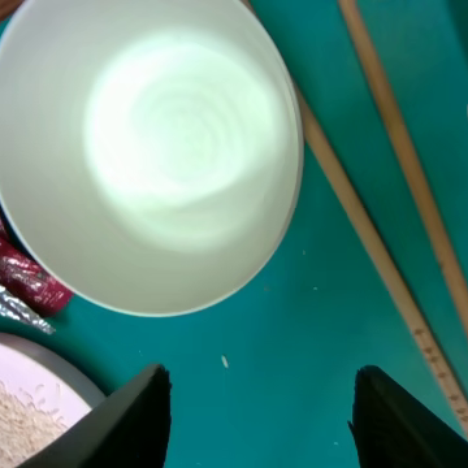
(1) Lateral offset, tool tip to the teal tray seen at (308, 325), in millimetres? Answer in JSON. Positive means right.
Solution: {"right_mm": 22}
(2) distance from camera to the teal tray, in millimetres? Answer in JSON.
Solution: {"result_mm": 198}
